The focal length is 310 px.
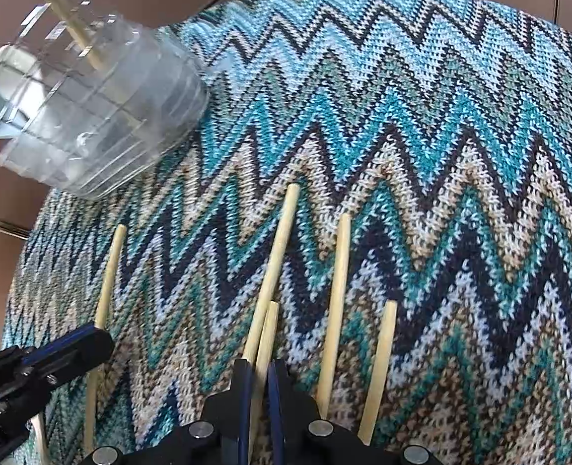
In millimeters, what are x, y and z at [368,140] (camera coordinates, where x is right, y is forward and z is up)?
(40, 142, 46)

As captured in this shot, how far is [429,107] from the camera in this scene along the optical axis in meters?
0.136

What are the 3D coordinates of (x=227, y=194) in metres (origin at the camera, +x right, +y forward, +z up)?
(-0.030, 0.162, 0.021)

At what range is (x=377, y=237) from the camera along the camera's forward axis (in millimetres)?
124

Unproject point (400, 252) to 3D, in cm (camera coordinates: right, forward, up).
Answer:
(4.6, 11.8, -0.7)

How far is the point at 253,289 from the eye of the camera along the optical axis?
13.7 cm

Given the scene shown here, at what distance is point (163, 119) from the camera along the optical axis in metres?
0.174

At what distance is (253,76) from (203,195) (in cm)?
9.3

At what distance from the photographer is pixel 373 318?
113 mm

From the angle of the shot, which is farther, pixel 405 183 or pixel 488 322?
pixel 405 183

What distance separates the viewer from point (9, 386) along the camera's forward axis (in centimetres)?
7.5

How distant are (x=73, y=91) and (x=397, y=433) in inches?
8.73

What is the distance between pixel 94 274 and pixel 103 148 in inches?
3.52

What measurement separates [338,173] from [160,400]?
0.478 ft

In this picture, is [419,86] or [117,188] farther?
[117,188]

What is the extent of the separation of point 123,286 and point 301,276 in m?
0.117

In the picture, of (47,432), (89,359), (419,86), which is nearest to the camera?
(89,359)

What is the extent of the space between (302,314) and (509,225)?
3.80 inches

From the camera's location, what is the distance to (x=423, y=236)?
11.7 centimetres

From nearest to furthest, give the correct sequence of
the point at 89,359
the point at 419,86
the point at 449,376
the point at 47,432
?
the point at 449,376 < the point at 89,359 < the point at 419,86 < the point at 47,432

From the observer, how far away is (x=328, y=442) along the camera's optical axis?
62 mm

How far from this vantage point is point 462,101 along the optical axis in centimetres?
13.0

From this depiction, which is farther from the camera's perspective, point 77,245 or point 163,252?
point 77,245
